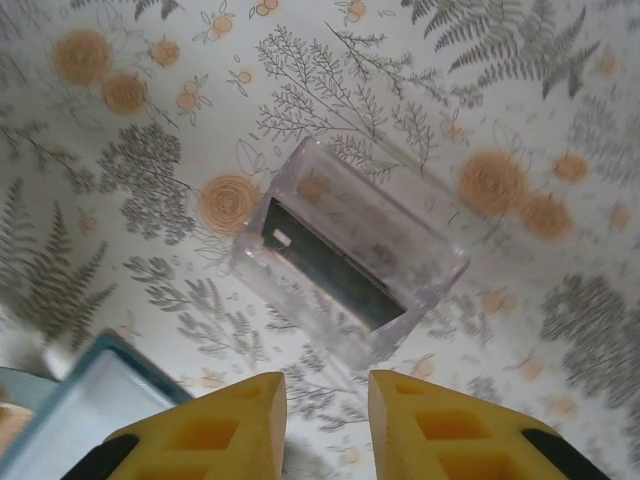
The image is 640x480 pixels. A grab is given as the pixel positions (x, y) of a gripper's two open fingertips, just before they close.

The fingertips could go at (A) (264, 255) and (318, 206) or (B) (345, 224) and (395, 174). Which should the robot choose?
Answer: A

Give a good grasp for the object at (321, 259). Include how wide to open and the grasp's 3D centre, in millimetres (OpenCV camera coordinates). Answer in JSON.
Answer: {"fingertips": [[316, 292], [355, 242]], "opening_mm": 37, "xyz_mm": [7, 16, 225]}

